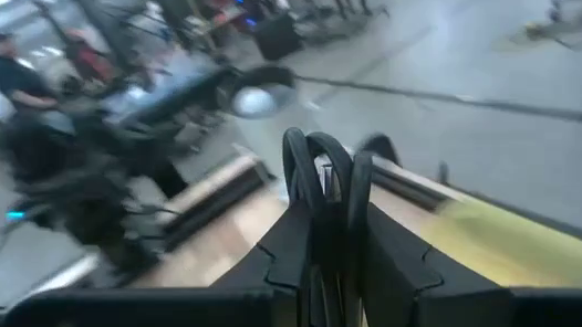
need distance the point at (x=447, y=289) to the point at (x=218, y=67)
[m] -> 1.086
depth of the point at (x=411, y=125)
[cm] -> 238.3
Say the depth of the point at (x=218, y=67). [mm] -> 1071
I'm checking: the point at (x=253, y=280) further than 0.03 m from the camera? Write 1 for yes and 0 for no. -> 1
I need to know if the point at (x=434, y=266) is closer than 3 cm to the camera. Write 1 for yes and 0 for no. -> 0
